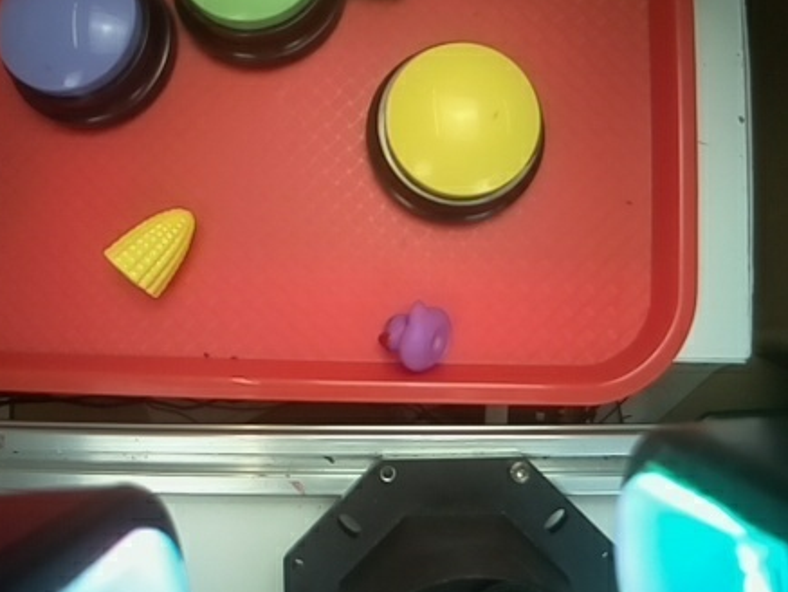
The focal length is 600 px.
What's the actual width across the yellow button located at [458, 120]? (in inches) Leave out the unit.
3

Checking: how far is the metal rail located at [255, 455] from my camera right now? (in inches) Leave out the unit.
11

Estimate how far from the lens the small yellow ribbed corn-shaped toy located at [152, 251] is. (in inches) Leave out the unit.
11

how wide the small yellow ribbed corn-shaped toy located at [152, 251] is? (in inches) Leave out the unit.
1

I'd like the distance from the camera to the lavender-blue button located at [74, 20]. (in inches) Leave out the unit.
10

